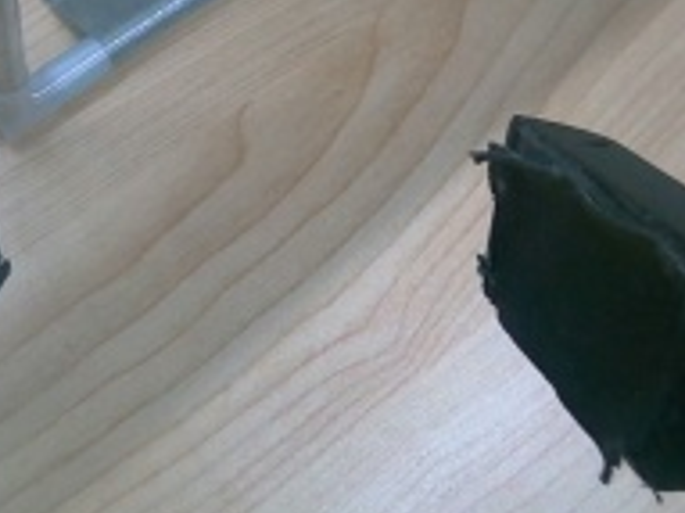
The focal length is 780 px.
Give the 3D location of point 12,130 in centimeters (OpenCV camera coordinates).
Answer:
(-8.5, -3.2, 18.9)

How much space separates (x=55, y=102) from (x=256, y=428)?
0.098 m

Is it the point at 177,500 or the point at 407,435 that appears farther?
the point at 407,435

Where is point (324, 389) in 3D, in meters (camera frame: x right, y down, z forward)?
(-0.006, 0.033, 0.203)

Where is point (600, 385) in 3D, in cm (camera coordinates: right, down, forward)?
(2.6, 1.3, 9.0)

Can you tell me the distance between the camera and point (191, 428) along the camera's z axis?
190mm

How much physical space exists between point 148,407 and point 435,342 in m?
0.077

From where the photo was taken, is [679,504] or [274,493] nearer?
[274,493]

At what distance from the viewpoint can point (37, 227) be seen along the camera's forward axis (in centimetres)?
18.9

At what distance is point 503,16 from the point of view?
250 mm

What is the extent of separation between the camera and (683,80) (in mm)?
263

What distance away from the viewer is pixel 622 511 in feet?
0.722

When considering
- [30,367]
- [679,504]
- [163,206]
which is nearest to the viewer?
[30,367]

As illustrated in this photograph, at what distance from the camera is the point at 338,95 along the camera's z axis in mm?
225

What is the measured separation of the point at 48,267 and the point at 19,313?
1.4 centimetres

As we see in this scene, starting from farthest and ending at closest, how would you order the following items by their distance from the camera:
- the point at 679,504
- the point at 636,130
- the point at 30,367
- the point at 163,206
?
1. the point at 636,130
2. the point at 679,504
3. the point at 163,206
4. the point at 30,367

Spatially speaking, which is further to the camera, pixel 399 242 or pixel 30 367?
pixel 399 242

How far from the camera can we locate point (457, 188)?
229 mm

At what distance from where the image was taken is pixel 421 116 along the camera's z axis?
23.2 cm

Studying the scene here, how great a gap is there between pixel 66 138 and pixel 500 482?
5.60 inches

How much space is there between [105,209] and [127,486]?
0.068 meters

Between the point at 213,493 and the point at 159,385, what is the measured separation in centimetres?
2.8

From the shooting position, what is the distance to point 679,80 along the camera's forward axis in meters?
0.263
